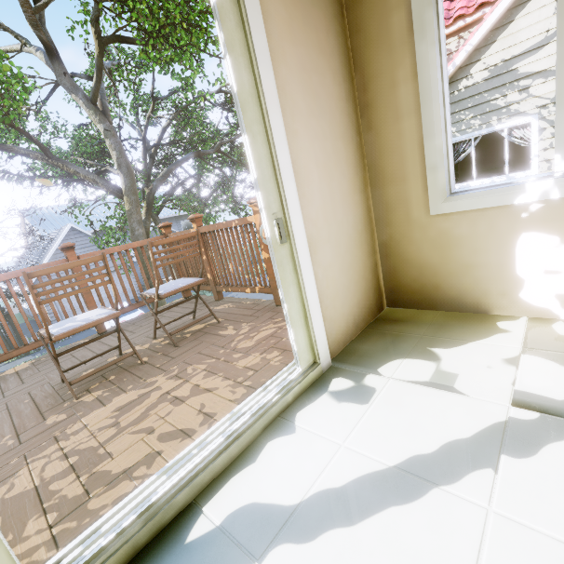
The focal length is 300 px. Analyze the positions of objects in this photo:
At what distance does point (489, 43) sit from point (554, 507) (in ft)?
33.5

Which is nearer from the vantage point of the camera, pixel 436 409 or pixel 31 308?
pixel 436 409

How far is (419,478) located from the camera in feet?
3.31

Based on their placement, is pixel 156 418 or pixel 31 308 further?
pixel 31 308

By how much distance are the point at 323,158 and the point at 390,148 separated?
58 centimetres

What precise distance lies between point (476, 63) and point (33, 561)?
11.0 meters

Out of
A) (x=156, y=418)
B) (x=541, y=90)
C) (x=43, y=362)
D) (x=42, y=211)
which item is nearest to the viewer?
(x=156, y=418)

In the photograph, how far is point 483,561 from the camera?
762 mm

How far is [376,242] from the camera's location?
231cm

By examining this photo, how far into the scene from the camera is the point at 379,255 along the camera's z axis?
7.69 ft

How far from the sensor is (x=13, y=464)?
1.56 m

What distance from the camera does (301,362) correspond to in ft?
5.36

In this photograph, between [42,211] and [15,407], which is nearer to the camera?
[15,407]

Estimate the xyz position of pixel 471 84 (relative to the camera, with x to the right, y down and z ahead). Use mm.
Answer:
(4946, -5159, 7878)

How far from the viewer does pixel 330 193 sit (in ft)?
6.05

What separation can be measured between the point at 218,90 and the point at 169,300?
14.1m

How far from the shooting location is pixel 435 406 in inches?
51.5

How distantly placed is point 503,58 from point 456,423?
978 centimetres

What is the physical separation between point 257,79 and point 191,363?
1.87 m

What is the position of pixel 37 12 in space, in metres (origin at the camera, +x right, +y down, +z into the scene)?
(-5.94, -6.55, 7.33)

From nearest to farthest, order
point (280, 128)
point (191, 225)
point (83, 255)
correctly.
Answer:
point (280, 128)
point (83, 255)
point (191, 225)

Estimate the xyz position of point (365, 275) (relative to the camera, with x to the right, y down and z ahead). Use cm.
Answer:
(61, -5, 218)

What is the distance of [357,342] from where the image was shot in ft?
6.55
